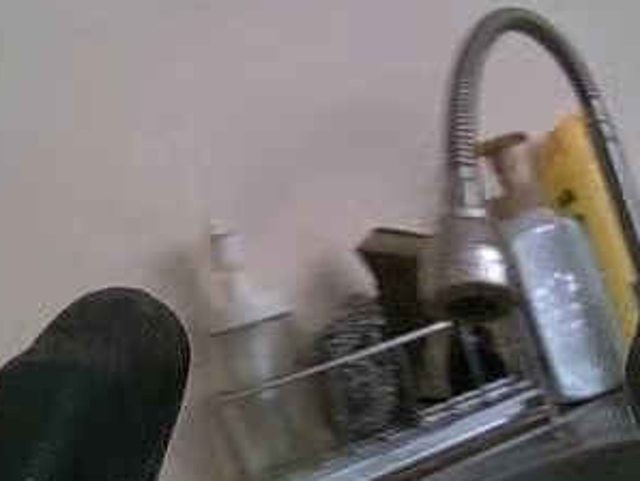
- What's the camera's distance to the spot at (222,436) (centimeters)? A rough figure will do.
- The camera is 55 cm from the spot at (222,436).
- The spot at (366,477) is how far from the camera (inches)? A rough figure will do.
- About 20 in.
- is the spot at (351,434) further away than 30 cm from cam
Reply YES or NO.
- YES
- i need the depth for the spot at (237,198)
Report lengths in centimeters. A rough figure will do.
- About 59 cm from the camera.
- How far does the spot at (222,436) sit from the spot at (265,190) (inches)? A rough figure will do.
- My estimate is 6 in.
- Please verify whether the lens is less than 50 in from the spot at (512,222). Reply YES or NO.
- YES
